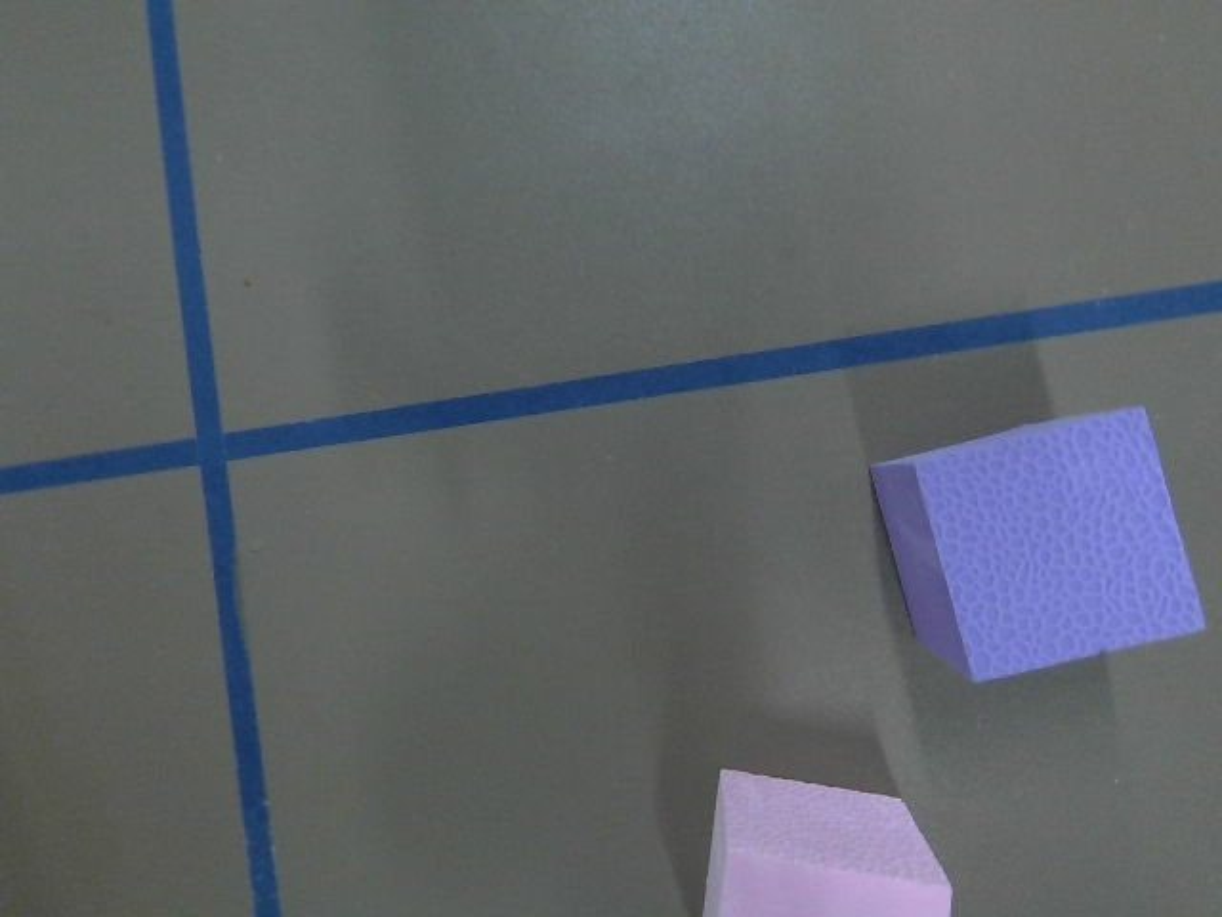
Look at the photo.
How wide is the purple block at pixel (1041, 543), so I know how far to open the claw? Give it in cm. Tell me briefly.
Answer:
The purple block at pixel (1041, 543): about 7.7 cm.
